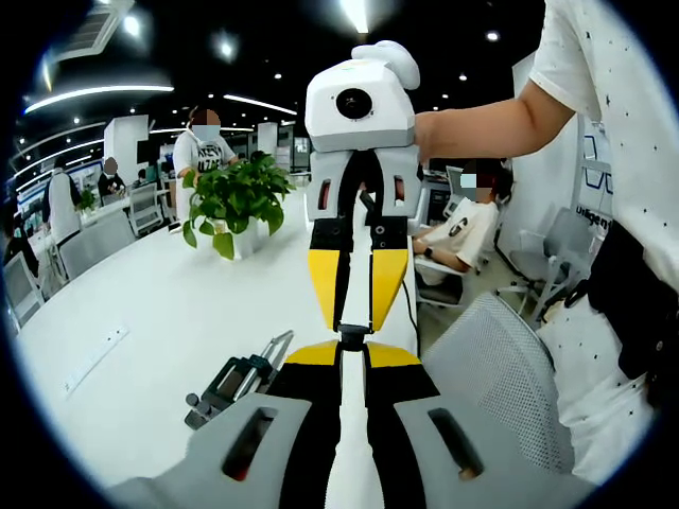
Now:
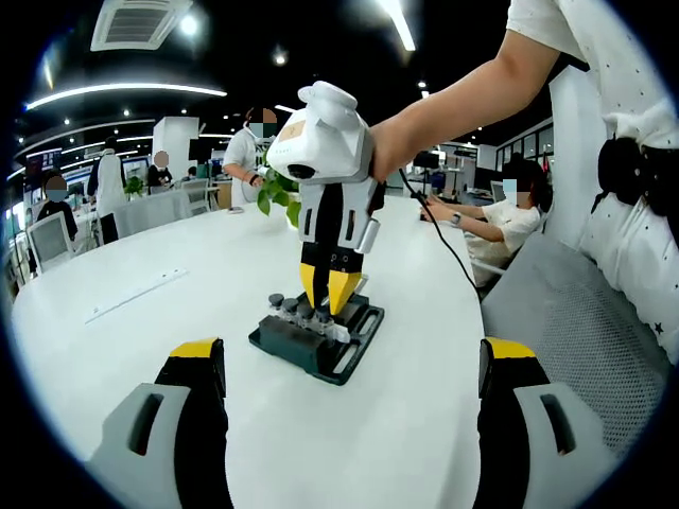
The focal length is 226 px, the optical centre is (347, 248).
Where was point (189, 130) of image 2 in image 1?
[138, 131]
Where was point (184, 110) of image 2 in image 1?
[132, 110]
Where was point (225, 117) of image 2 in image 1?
[174, 111]
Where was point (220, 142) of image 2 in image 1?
[171, 136]
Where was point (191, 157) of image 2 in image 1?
[139, 160]
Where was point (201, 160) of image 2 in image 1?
[150, 161]
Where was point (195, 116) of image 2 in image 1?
[144, 114]
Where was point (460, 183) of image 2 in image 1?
hidden
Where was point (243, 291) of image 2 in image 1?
[175, 359]
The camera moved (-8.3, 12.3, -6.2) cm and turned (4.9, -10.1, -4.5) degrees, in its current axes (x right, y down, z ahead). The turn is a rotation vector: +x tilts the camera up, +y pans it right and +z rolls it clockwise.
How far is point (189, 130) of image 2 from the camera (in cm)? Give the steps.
Same point in image 1: (138, 131)
Lens distortion: too large to triangulate
Depth by eye ≈ 398.5 cm
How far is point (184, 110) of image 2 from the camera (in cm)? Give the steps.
Same point in image 1: (132, 110)
Lens distortion: too large to triangulate
Depth by eye ≈ 362.1 cm
